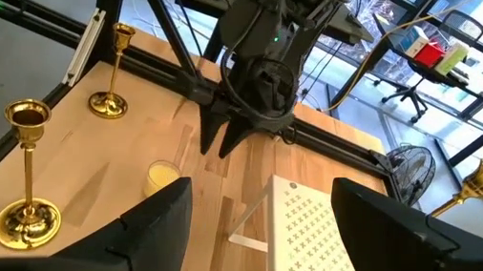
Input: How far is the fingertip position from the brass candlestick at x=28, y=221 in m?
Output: 0.372 m
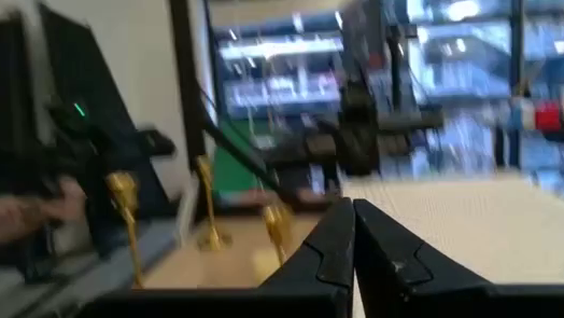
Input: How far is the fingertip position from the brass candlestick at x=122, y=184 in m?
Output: 0.376 m
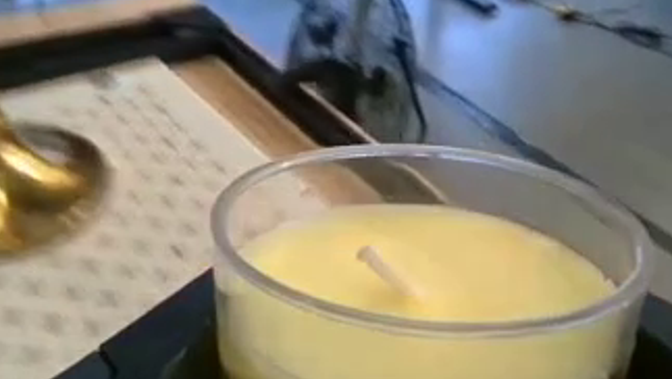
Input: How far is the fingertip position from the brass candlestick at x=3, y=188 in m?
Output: 0.148 m
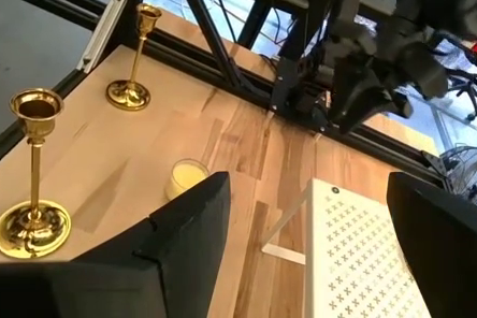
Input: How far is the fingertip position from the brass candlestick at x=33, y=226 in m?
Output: 0.376 m
